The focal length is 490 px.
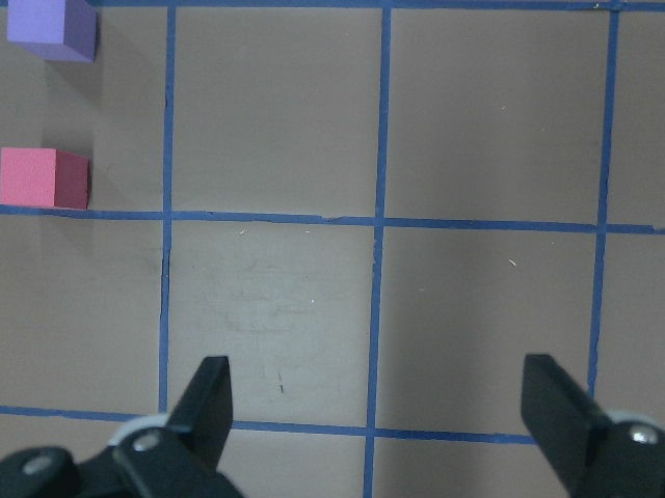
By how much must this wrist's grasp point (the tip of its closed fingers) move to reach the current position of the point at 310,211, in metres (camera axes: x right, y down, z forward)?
(-0.046, -0.079, 0.381)

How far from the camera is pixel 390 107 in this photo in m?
0.531

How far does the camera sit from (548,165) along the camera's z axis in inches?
20.65

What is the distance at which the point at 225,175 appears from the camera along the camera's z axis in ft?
1.784

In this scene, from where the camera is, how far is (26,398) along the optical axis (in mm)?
566

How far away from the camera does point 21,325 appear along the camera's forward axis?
56.3 centimetres

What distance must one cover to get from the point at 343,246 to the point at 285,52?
0.733 feet

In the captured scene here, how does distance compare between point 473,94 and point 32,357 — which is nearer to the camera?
point 473,94

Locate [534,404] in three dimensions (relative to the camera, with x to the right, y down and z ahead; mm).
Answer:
(54, 44, 135)

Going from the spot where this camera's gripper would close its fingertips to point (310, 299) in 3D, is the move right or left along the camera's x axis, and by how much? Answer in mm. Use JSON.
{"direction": "left", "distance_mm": 46}

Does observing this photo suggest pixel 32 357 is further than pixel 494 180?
Yes

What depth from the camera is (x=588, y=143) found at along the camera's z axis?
52.1 centimetres

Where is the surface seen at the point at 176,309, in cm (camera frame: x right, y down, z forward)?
(-18.8, 7.1, 55.3)

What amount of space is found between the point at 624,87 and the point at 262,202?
410 mm

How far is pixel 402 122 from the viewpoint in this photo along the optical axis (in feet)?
1.743

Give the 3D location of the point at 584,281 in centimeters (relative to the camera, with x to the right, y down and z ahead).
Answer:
(26.5, 3.8, 52.8)

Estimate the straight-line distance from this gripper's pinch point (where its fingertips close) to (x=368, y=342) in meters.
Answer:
0.390

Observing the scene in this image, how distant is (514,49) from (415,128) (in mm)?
135

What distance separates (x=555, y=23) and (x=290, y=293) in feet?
1.343

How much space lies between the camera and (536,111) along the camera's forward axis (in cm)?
52.3

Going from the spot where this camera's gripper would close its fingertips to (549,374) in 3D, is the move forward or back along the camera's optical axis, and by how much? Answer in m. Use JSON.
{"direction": "back", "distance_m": 0.031}

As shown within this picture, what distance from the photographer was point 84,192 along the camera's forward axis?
1.793ft

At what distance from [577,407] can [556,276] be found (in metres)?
0.454

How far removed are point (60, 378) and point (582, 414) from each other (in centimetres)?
60.3
